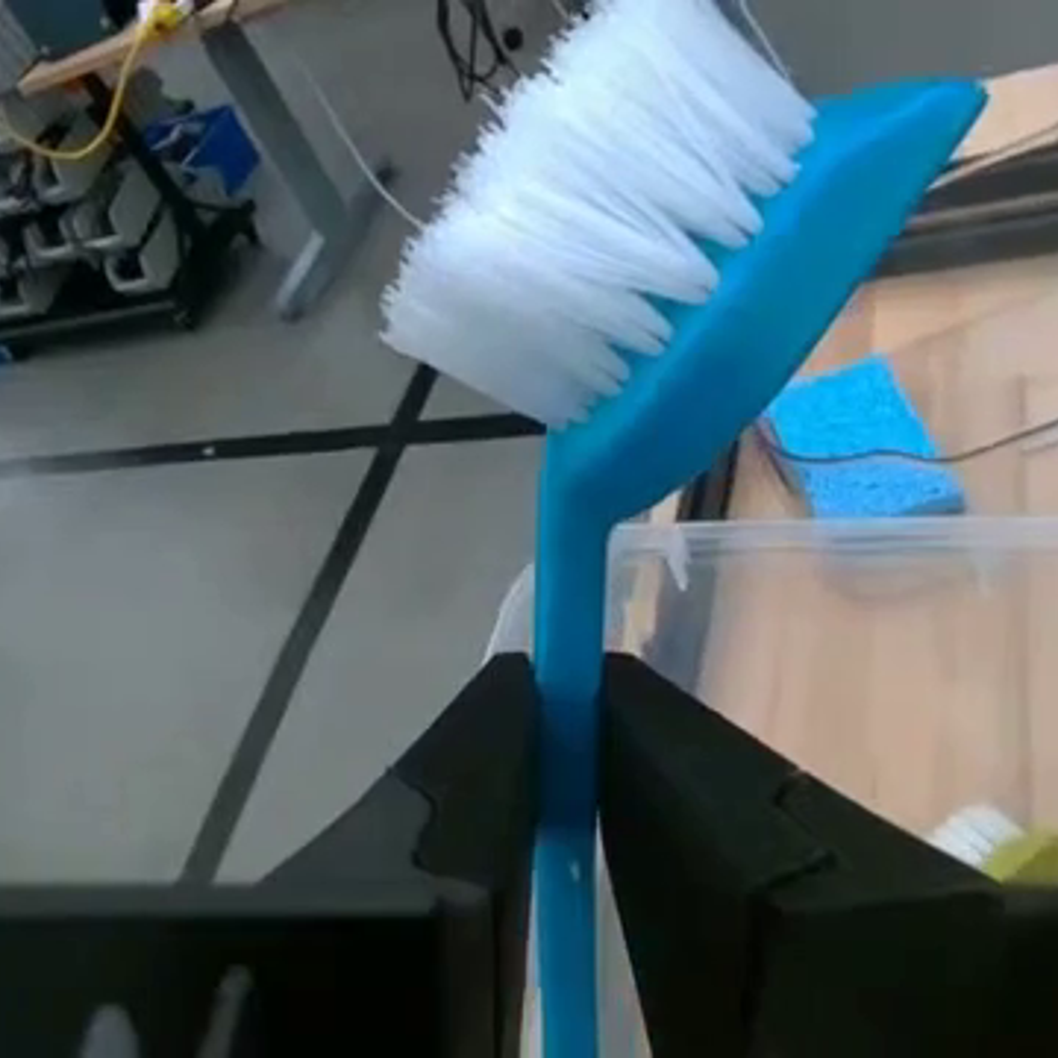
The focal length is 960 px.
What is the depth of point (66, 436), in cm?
270.5
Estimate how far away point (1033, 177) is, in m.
0.519
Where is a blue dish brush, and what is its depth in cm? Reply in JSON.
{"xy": [674, 210], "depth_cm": 8.5}
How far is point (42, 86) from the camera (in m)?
2.175
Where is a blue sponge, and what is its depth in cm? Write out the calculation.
Position in the image: (839, 412)
Edge pixels: (803, 490), (919, 421)
Apparent span = √((919 - 803)² + (490 - 421)²) = 135 px
Real span ≈ 6.5 cm
Distance = focal length · real span / apparent span = 960 · 6.5 / 135 = 46.2 cm
